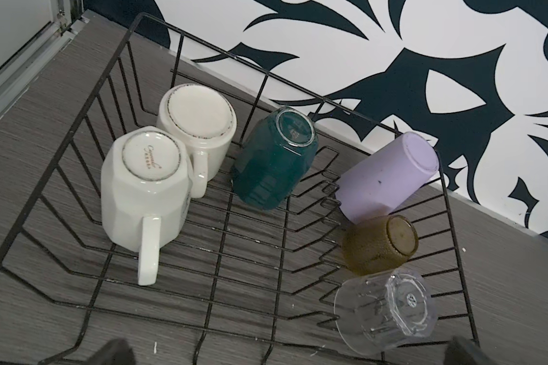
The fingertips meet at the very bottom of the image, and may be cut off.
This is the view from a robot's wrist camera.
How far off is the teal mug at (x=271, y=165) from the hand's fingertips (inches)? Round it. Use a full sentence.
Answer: From the fingertips, the distance to the teal mug at (x=271, y=165) comes to 10 in.
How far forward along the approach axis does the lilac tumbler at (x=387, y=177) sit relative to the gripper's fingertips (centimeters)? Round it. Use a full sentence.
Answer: To be level with the lilac tumbler at (x=387, y=177), the gripper must still advance 30 cm.
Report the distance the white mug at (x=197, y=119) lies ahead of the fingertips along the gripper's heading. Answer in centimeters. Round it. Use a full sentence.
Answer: The fingertips would draw even with the white mug at (x=197, y=119) after a forward move of 26 cm.
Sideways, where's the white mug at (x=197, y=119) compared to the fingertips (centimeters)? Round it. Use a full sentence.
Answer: Measured sideways from the fingers, the position of the white mug at (x=197, y=119) is 9 cm to the left.
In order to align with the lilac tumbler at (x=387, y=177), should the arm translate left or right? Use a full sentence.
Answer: Compared with the jaws, the lilac tumbler at (x=387, y=177) is off to the right.
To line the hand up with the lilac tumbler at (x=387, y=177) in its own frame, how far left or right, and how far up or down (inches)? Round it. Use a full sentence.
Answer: To center the lilac tumbler at (x=387, y=177) on the tool axis, the gripper moves 5 in to the right and 4 in down.
